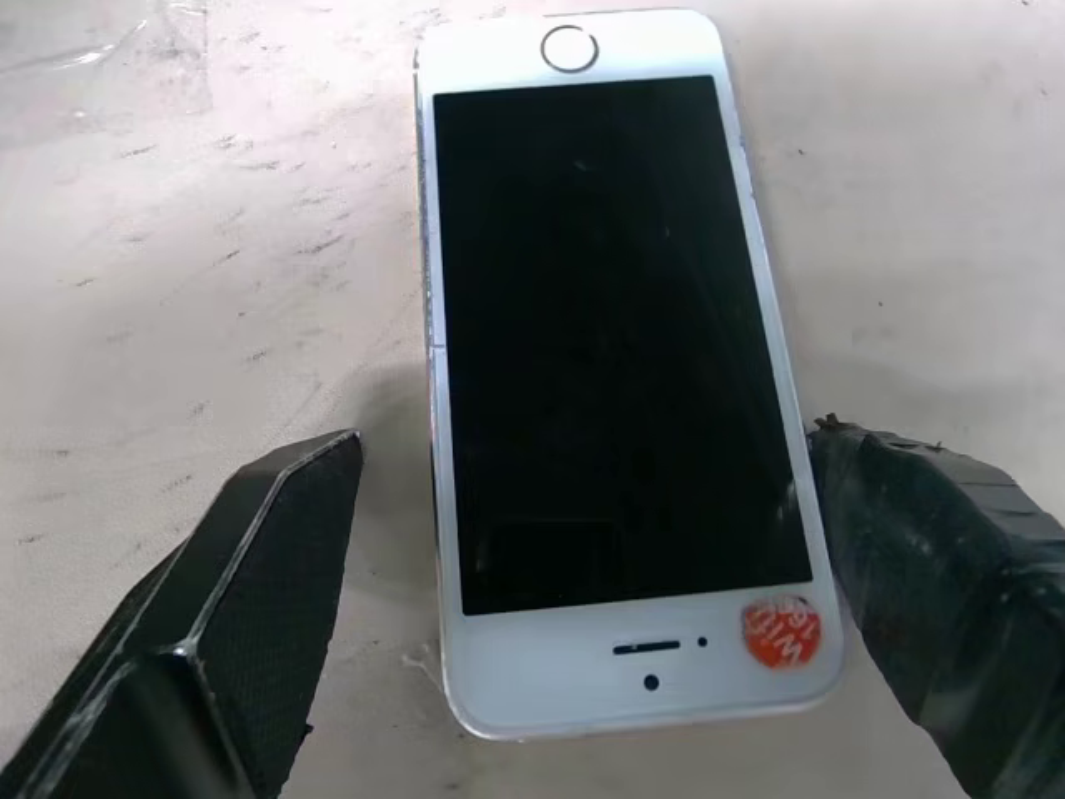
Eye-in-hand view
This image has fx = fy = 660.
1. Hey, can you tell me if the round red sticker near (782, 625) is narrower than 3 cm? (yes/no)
Yes.
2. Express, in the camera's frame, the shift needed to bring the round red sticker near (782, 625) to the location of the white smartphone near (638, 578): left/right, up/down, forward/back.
Left 2.0 cm; up 0.6 cm; forward 0.2 cm.
